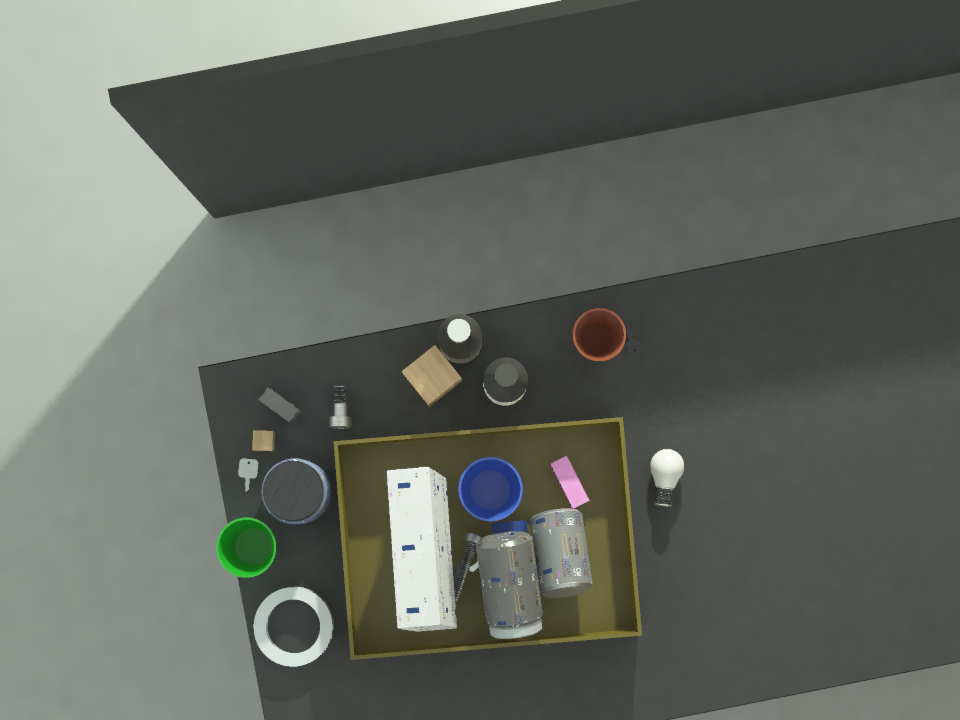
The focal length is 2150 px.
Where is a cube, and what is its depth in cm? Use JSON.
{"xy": [432, 375], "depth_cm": 298.9}
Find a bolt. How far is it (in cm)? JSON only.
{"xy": [465, 561], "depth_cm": 298.1}
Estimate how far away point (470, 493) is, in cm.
302.4
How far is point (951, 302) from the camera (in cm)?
305.4
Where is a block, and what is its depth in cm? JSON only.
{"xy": [279, 405], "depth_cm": 301.0}
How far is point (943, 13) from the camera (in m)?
3.252
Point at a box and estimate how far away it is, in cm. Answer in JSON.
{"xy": [421, 550], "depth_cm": 281.5}
